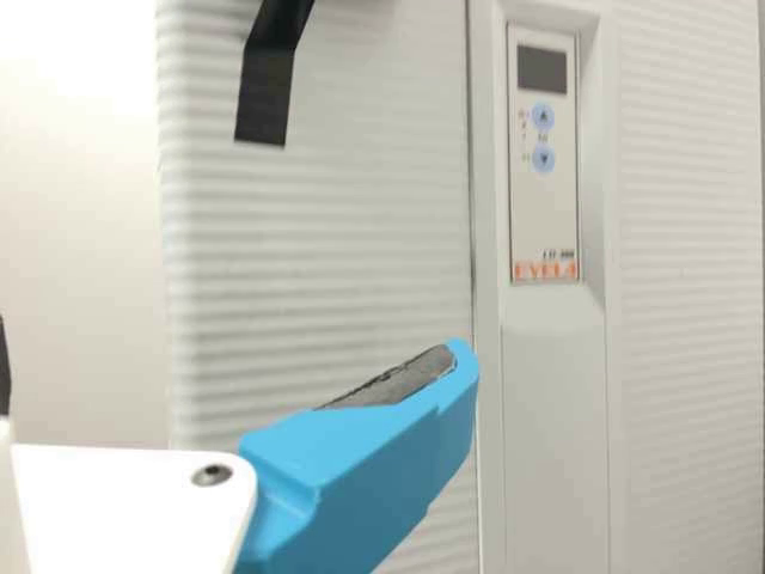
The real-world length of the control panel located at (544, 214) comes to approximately 0.11 metres.
